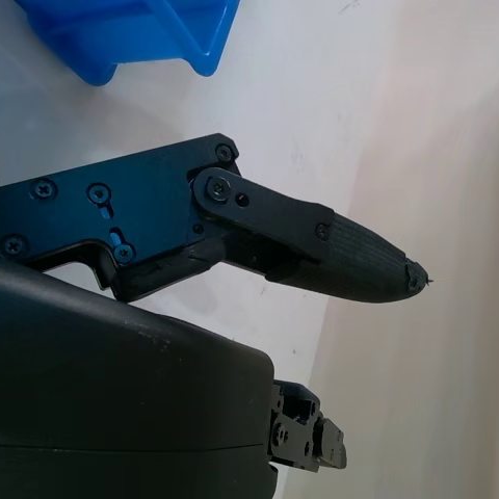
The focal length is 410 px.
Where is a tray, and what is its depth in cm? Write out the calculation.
Location: (129, 31)
Edges: (44, 43), (225, 43)
Apparent size = 225 - 44 = 181 px
True size ~ 8.0 cm
Depth = focal length * true size / apparent size = 410 * 8.0 / 181 = 18.1 cm
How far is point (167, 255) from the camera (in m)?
0.08
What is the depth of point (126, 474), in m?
0.06
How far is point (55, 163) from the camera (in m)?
0.19
